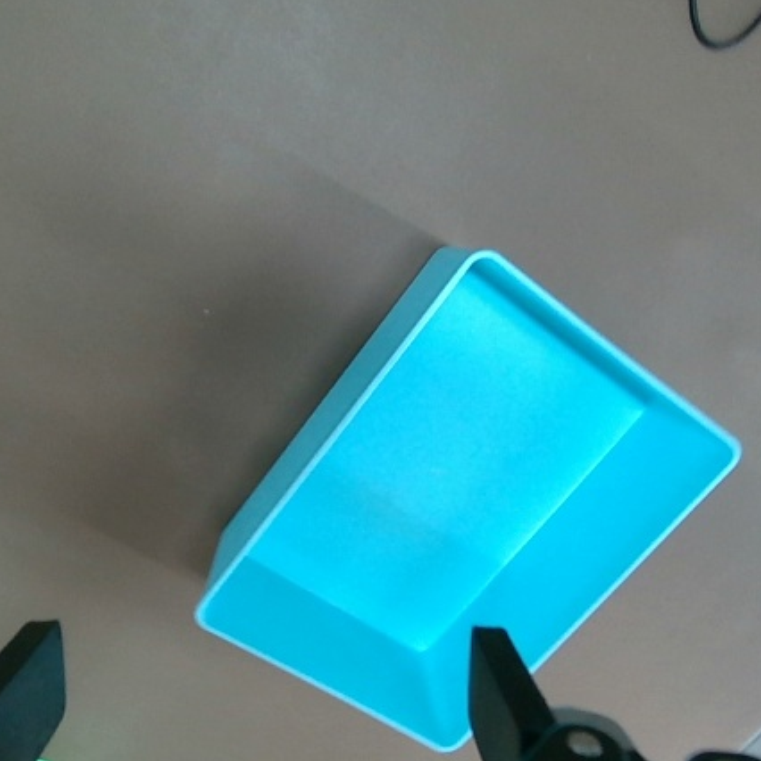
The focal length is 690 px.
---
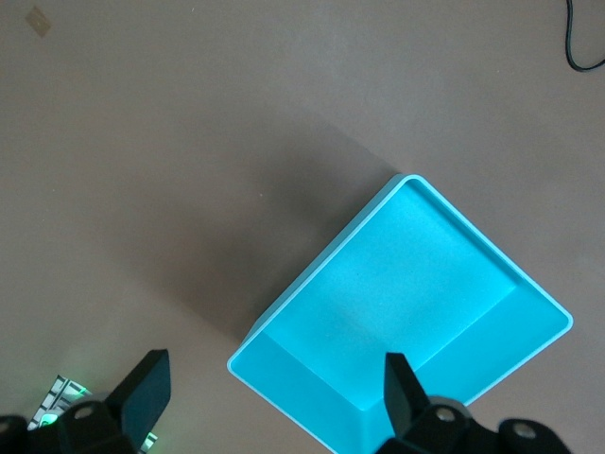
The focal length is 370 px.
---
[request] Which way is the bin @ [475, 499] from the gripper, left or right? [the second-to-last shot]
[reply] With respect to the fingers, the bin @ [475, 499] is located on the right.
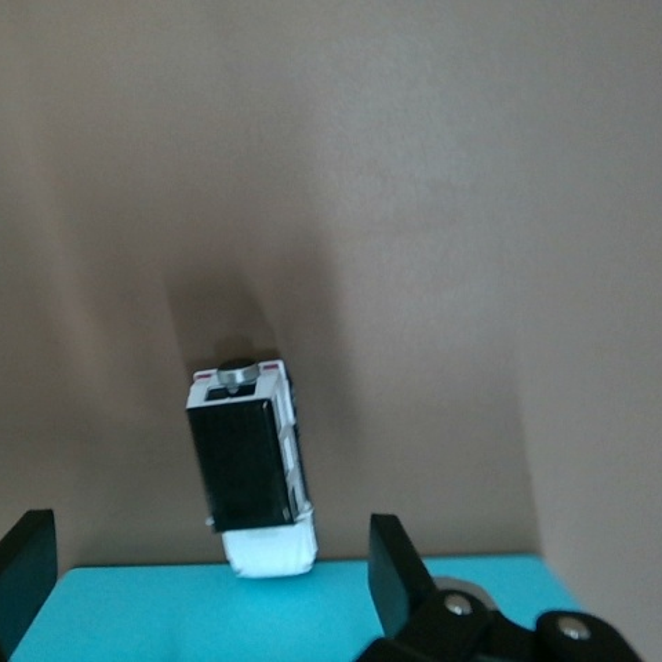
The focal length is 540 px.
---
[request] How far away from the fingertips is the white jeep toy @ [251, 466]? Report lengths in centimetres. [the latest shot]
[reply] The gap from the gripper tips to the white jeep toy @ [251, 466] is around 10.0 centimetres.
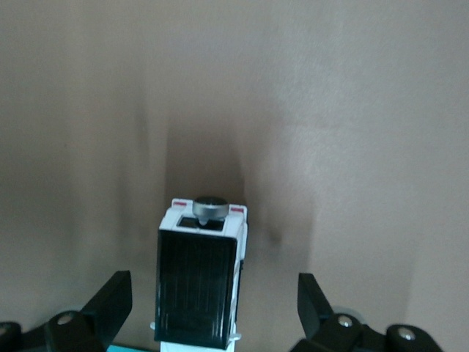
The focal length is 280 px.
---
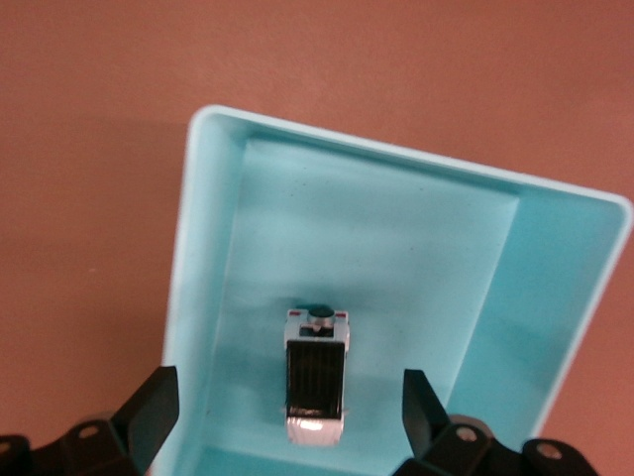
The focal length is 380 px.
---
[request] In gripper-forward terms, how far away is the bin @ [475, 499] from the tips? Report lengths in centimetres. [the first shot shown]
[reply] In the gripper's forward direction, the gap from the tips to the bin @ [475, 499] measures 40.3 centimetres.
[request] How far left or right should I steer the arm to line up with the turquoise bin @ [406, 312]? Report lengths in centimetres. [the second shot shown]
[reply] The side offset from the fingertips to the turquoise bin @ [406, 312] works out to 15.5 centimetres to the right.
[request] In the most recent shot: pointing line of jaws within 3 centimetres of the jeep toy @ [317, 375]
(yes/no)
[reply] no
